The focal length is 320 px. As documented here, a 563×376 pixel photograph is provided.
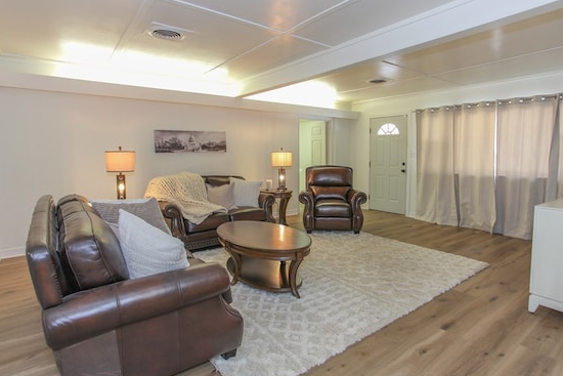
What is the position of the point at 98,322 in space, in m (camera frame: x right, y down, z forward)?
(-0.85, 0.62, 1.54)

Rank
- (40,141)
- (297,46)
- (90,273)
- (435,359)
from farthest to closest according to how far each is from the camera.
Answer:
(40,141), (297,46), (435,359), (90,273)

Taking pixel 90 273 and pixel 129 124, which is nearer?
pixel 90 273

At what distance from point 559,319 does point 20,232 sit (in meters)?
5.58

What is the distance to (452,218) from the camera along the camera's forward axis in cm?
549

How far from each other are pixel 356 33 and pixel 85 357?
10.1ft

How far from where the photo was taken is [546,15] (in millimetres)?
2539

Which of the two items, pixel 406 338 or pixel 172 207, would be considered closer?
pixel 406 338

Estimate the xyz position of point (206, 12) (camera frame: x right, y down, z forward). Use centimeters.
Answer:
(-61, -143, 257)

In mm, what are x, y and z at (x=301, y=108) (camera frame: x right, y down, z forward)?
(394, -1548, 6110)

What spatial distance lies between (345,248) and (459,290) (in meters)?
1.45

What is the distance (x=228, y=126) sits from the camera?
17.8 feet

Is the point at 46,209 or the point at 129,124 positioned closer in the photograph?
the point at 46,209

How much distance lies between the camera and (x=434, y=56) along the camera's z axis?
364cm

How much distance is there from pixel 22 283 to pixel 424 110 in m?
6.25

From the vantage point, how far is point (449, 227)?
5.33 m

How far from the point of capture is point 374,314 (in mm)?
2536

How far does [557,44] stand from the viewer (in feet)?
10.6

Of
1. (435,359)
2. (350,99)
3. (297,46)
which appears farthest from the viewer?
(350,99)

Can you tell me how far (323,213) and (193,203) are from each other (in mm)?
1928

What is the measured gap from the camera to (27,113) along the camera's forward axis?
394 cm

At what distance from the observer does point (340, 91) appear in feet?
19.2

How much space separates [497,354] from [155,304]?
2.13 m
